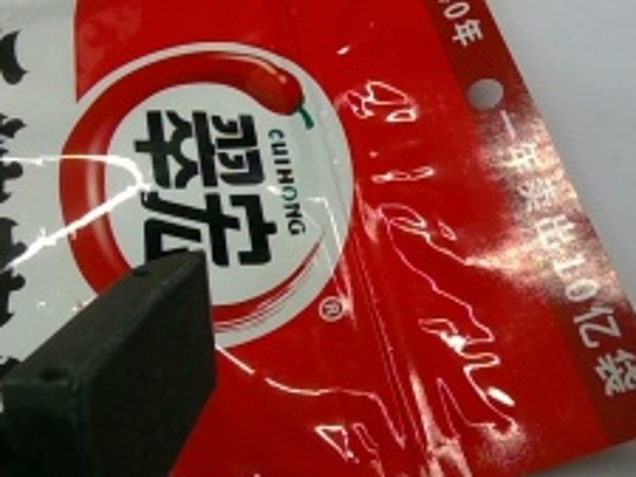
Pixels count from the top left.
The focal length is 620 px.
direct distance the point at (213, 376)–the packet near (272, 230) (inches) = 2
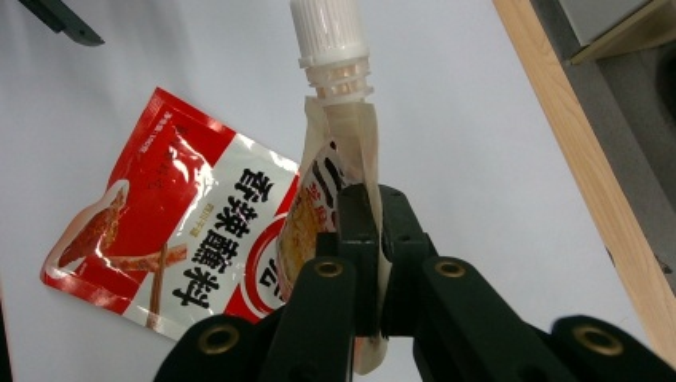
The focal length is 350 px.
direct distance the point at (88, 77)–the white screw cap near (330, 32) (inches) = 10
